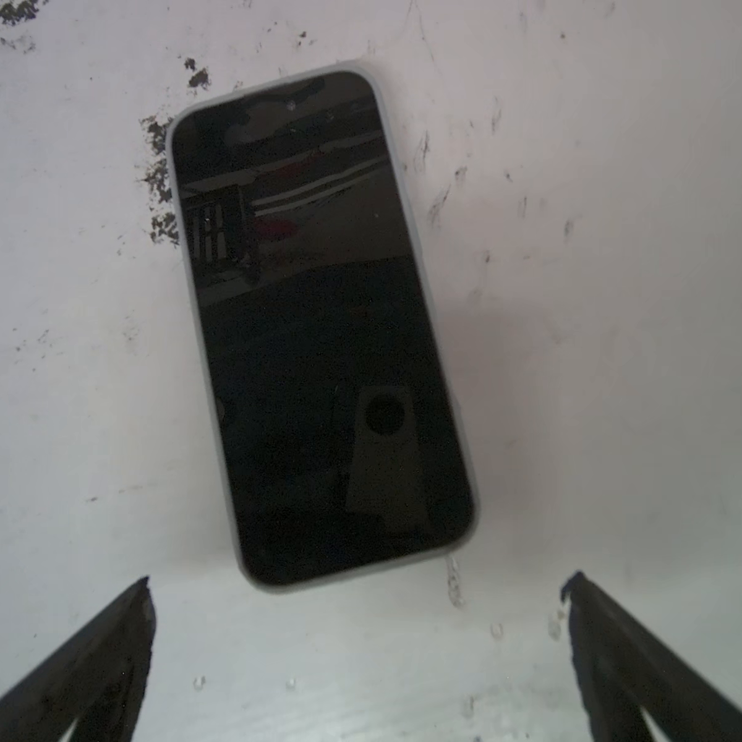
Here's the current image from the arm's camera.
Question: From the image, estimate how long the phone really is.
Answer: Somewhere around 14.9 centimeters.

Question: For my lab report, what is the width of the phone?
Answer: 7.3 centimeters or so.

